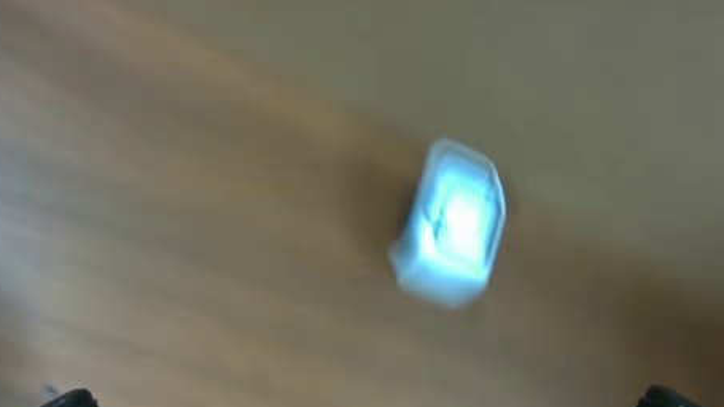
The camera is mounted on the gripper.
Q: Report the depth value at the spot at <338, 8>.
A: I'd say 50.5 cm.
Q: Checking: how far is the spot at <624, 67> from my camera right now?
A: About 49.4 cm from the camera.
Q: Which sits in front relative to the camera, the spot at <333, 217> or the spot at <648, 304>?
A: Should be the spot at <333, 217>.
